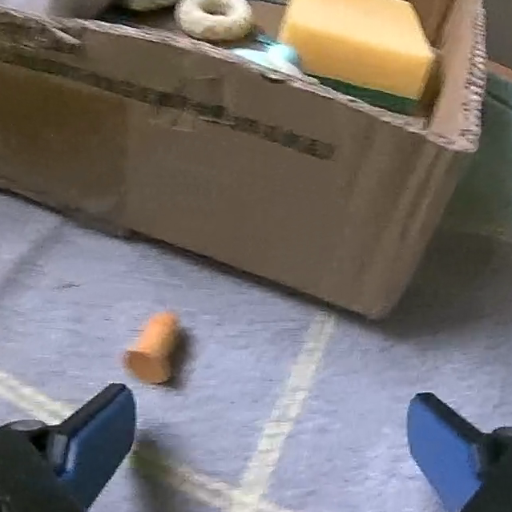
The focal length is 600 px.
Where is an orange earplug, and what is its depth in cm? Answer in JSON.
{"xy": [154, 347], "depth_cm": 17.4}
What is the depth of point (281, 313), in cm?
20.7
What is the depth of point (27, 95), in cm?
17.9
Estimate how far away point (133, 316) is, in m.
0.19
